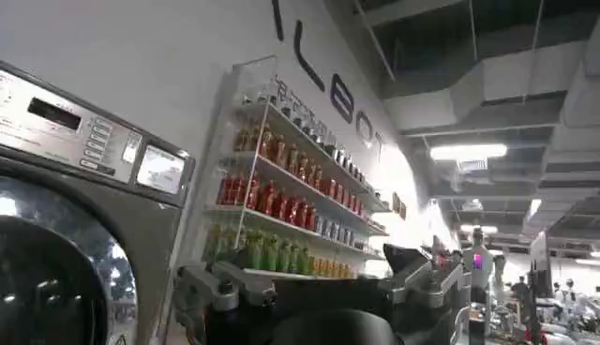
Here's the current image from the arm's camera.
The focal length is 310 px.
### How far away does point (42, 38) sit from the point where this was shot?
(A) 57cm
(B) 125cm
(C) 273cm
(B)

### In three-dimensional space, how far apart are point (216, 132) and point (233, 198)?
(A) 50cm
(B) 14cm
(C) 26cm
(D) 93cm
(A)

### What's the straight distance from point (157, 200) over to point (42, 38)?
(A) 114cm
(B) 54cm
(A)

